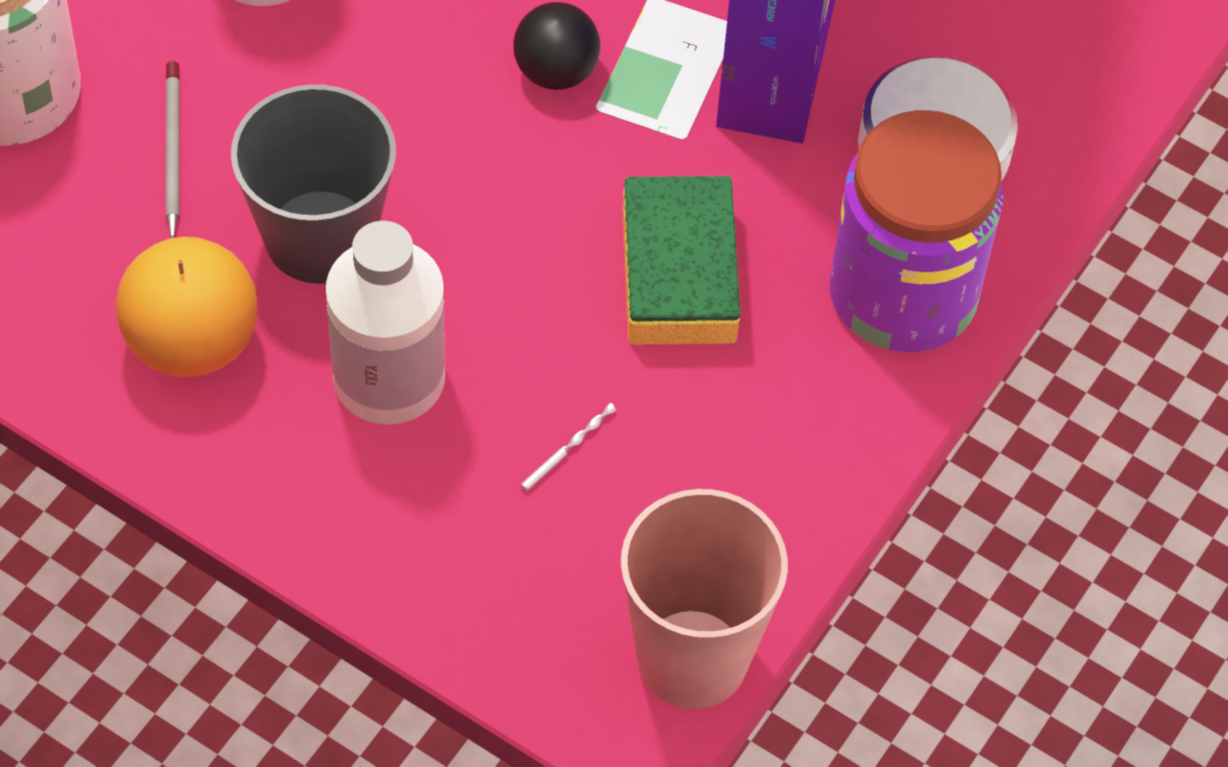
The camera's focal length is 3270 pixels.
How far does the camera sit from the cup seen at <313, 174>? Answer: 1.78 m
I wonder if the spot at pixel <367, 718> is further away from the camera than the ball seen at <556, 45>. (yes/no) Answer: yes
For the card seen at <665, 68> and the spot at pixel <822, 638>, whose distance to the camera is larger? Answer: the spot at pixel <822, 638>
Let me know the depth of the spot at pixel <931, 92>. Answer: 1.80 m
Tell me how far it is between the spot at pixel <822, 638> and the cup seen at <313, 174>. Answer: 0.89 m
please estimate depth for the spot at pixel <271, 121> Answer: 1.73 m
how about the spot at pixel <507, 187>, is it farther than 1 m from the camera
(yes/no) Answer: yes
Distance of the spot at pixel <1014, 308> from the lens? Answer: 1.77 m
